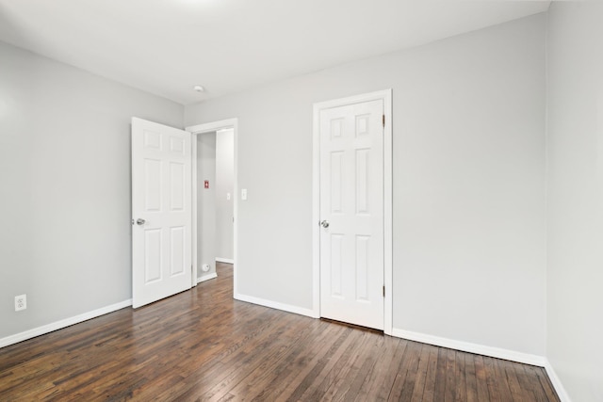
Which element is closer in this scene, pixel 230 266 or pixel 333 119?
pixel 333 119

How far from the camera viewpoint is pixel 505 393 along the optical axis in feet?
5.53

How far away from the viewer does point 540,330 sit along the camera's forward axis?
6.38 feet

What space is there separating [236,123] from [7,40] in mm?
1961

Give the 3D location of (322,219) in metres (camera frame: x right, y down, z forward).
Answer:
(0.21, 0.19, 2.78)

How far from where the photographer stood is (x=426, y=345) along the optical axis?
2266mm

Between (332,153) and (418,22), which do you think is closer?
(418,22)

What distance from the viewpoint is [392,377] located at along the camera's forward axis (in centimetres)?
185

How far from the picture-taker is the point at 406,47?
93.4 inches

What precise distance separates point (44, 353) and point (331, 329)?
2272 millimetres

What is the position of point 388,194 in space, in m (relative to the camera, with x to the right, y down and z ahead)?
(0.75, -0.06, 2.43)

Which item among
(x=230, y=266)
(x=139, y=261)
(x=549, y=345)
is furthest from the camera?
(x=230, y=266)

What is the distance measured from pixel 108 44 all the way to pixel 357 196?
2.48 metres

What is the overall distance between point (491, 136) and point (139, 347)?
315 cm

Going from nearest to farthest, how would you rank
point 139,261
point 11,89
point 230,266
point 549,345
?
point 549,345 → point 11,89 → point 139,261 → point 230,266

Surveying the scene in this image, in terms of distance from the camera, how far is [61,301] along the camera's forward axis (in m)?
2.60

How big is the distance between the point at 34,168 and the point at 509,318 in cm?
400

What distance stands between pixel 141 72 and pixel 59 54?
2.08 ft

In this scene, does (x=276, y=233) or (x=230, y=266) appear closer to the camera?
(x=276, y=233)

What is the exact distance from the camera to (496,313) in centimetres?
206

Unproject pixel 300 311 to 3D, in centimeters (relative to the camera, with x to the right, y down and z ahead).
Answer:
(-1, 114, 290)

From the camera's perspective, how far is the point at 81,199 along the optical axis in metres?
2.77

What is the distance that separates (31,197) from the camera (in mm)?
2424
